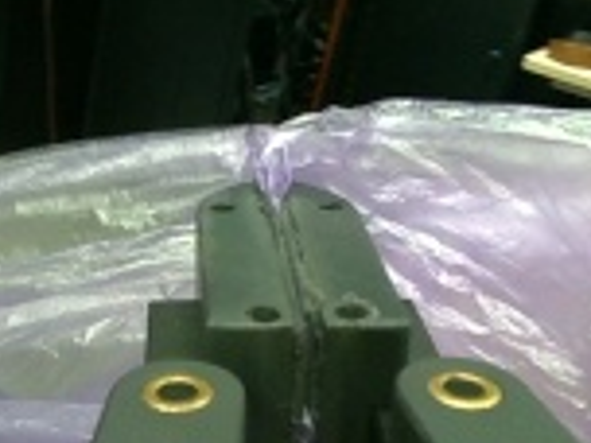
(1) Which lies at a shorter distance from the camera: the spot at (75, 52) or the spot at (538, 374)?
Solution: spot at (538, 374)
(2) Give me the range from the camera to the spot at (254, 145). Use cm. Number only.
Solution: 17.3
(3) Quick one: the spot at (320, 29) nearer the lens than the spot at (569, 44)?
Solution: No.
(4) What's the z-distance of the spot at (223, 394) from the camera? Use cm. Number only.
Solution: 7.0
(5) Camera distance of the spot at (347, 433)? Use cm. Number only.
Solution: 8.3
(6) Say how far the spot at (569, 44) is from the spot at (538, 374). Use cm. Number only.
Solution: 150.4
